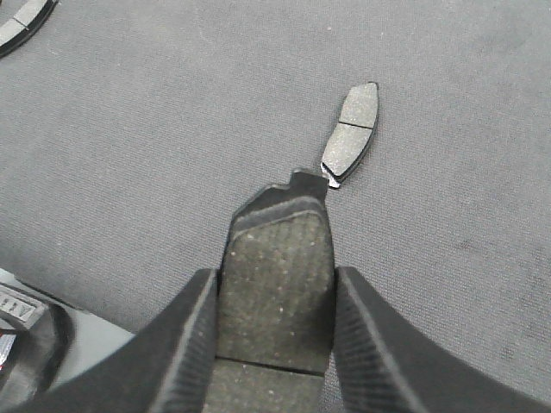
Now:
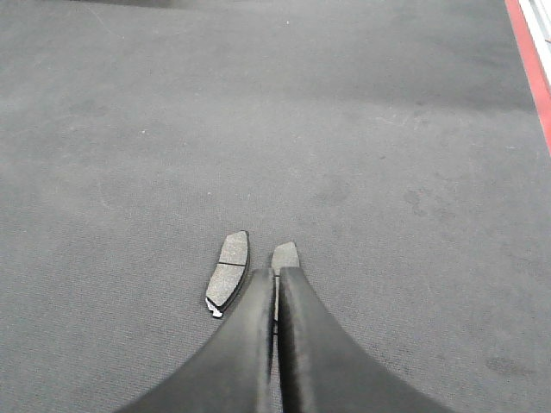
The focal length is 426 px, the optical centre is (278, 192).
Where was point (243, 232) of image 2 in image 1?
[373, 84]
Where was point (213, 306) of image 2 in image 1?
[329, 174]
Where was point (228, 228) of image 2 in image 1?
[351, 77]
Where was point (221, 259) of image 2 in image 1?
[342, 117]
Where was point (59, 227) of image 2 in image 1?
[155, 62]
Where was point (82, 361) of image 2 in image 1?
[184, 217]
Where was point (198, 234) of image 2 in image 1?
[314, 82]
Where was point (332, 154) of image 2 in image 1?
out of view
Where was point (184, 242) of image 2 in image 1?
[296, 92]
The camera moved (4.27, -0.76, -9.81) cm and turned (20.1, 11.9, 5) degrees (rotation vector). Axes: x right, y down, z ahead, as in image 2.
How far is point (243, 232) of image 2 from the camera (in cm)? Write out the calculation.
In image 1: (373, 84)
Lens distortion: small
Without the rotation = (373, 84) rotated by (-20.1, -11.9, -5) degrees = (278, 233)
Parallax in x = 278 - 243 = 35 px
Pixels from centre = 278 - 278 = 0 px
Depth = (focal length * move right - pixels from centre * move ahead) / parallax = (426 * 4.27 - 0 * (-9.81)) / 35 = (1819.02 - 0) / 35 = 1819.02 / 35 = 52.0 cm
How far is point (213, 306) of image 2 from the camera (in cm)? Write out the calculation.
In image 1: (329, 174)
Lens distortion: small
Without the rotation = (329, 174) rotated by (-20.1, -11.9, -5) degrees = (245, 327)
Parallax in x = 245 - 213 = 32 px
Pixels from centre = 245 - 278 = -33 px
Depth = (focal length * move right - pixels from centre * move ahead) / parallax = (426 * 4.27 - (-33) * (-9.81)) / 32 = (1819.02 - 323.73) / 32 = 1495.29 / 32 = 46.7 cm
